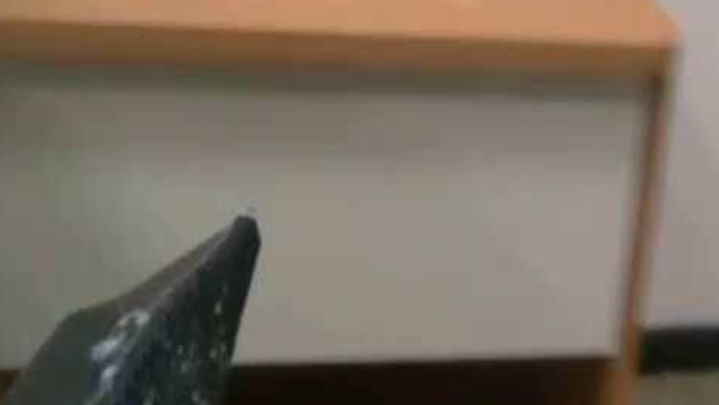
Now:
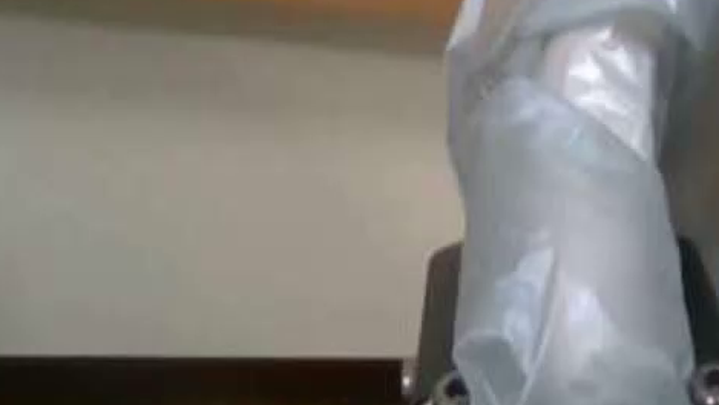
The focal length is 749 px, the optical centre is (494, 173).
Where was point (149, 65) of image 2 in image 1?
[315, 116]
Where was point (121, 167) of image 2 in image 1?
[292, 200]
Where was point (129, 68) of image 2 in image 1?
[300, 120]
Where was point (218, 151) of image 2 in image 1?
[367, 182]
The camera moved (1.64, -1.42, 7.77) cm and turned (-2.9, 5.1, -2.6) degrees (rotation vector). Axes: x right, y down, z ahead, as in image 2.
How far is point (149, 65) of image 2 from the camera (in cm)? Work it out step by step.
Match in image 1: (315, 116)
Lens distortion: small, but non-square pixels can throw off triangulation
Depth by eye ~ 32.1 cm
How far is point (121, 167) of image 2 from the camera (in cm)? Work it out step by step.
Match in image 1: (292, 200)
Lens distortion: small
Without the rotation = (292, 200) rotated by (2.9, -5.1, 2.6) degrees = (218, 151)
Shift in x = 218 - 121 = 97 px
Pixels from centre = 218 - 494 = -276 px
Depth = (focal length * move right - pixels from centre * move ahead) / shift = (749 * 1.64 - (-276) * 7.77) / 97 = (1228.36 - (-2144.52)) / 97 = 3372.88 / 97 = 34.8 cm
